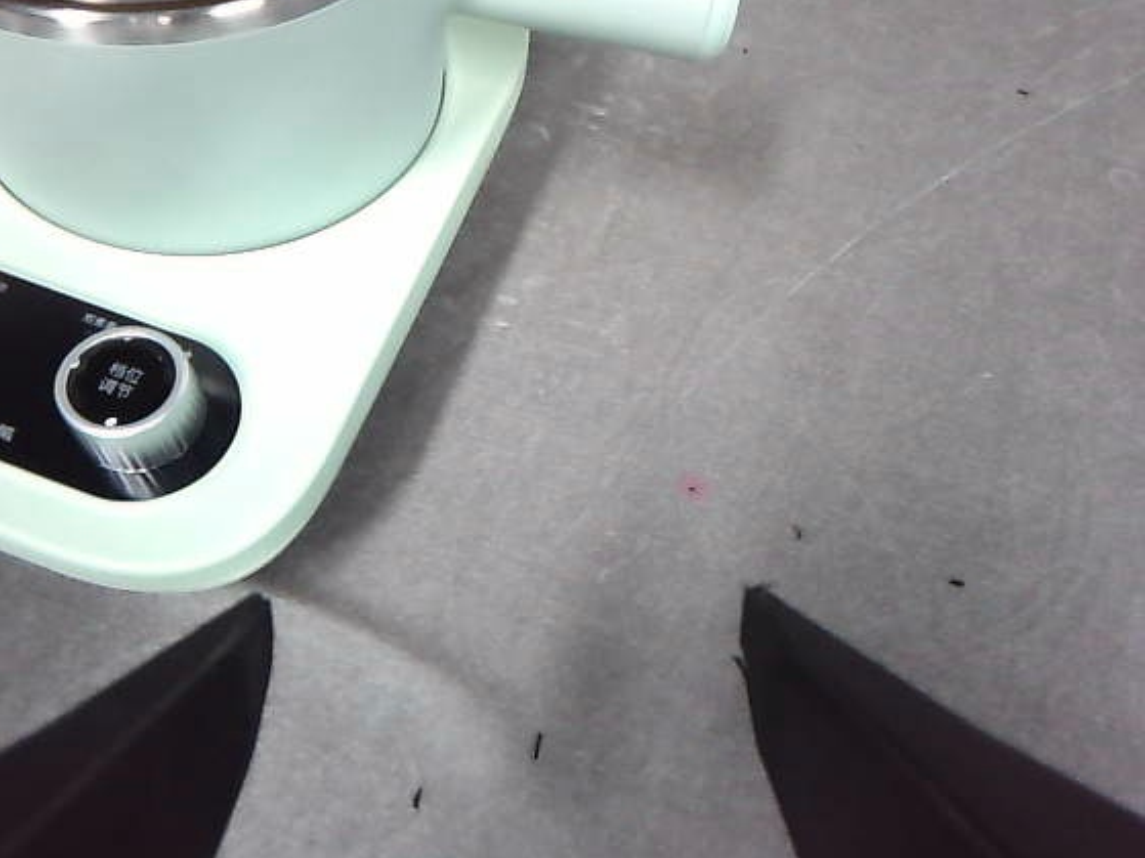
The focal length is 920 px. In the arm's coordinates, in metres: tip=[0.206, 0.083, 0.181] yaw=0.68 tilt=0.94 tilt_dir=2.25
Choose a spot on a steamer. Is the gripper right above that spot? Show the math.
Steamer: at (224, 138)
Where the gripper would land: (495, 816)
Error right in the picture ≈ -0.074 m
Error up in the picture ≈ 0.142 m
Picture right, in the arm's axes = (cos(yaw), sin(yaw)) = (cos(0.68), sin(0.68)) = (0.778, 0.629)
Picture up, in the arm's axes = (-sin(yaw), cos(yaw)) = (-0.629, 0.778)
Move = error right × picture right + error up × picture up = -0.074 × (0.778, 0.629) + 0.142 × (-0.629, 0.778) = (-0.147, 0.064) m
Target = tip + move = (0.206, 0.083) + (-0.147, 0.064) = (0.059, 0.147) m
Length of the move = √((-0.147)² + 0.064²) = 0.160 m
Lined up (within 0.02 m)? 0.160 ≥ 0.02, so no
